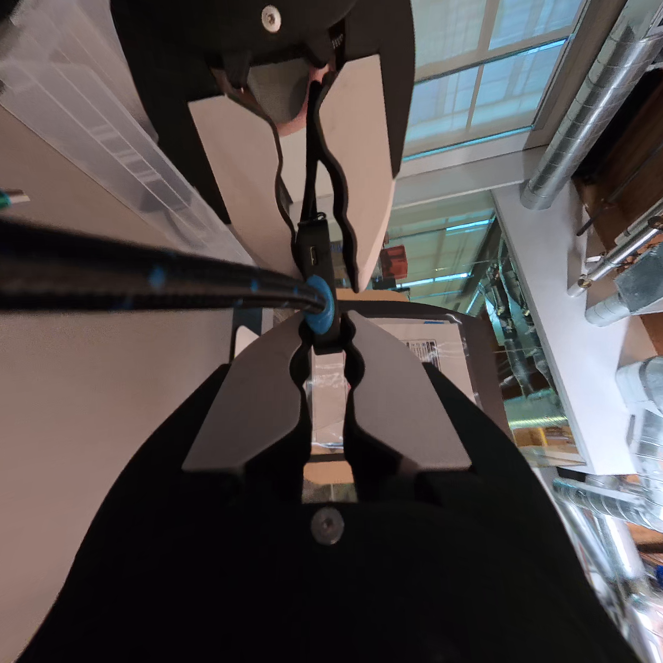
farther from lens, the surface at x=98, y=99 or the surface at x=167, y=421 - The surface at x=98, y=99
range to the surface at x=513, y=432 - 476 cm
depth at the surface at x=262, y=387 - 9 cm
